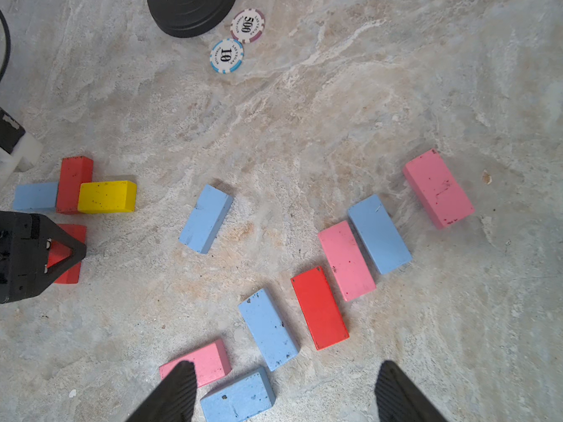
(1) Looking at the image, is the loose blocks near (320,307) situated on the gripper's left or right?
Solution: right
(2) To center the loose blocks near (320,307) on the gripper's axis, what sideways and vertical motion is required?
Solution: right by 3.0 cm / down by 9.0 cm
